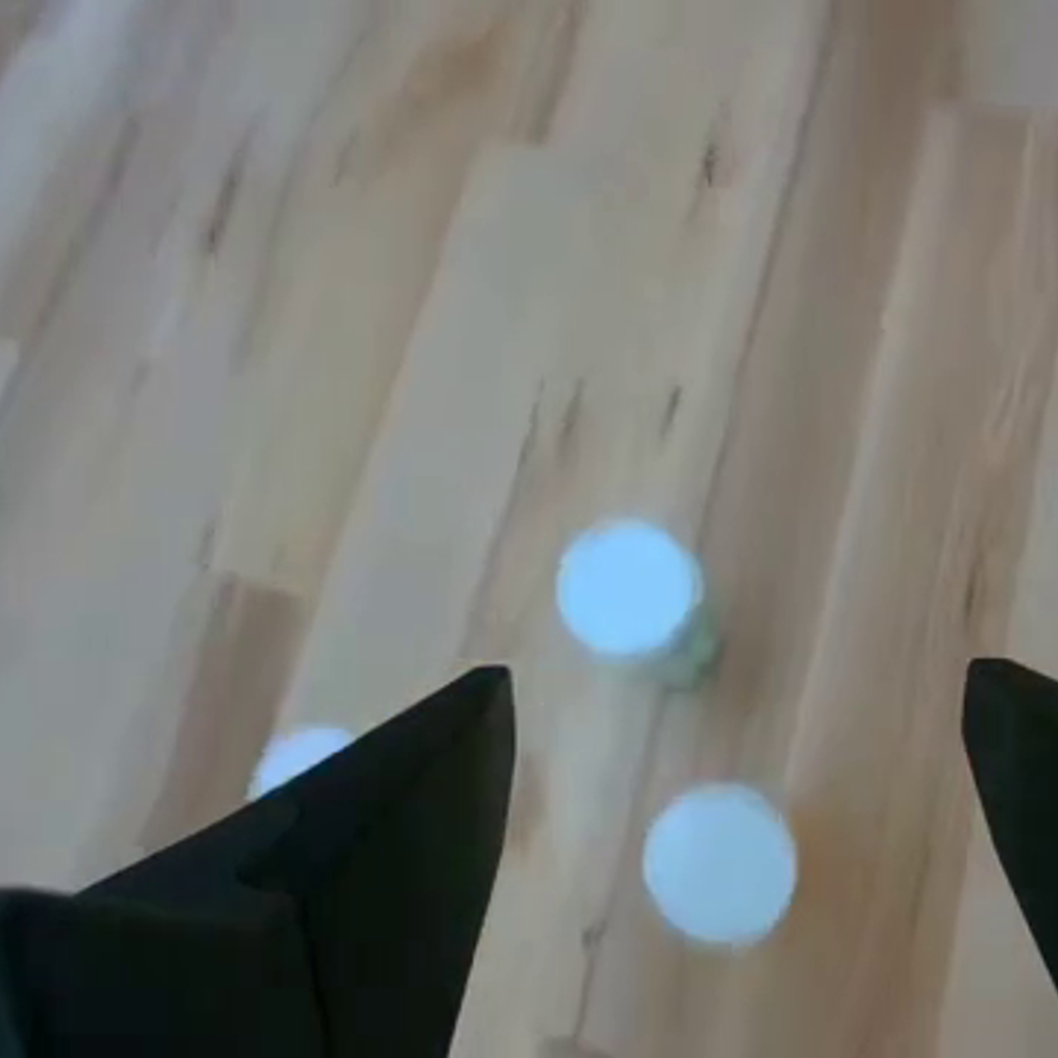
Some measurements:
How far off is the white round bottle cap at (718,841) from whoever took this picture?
16.4 centimetres.
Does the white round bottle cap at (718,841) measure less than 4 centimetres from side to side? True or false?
True.
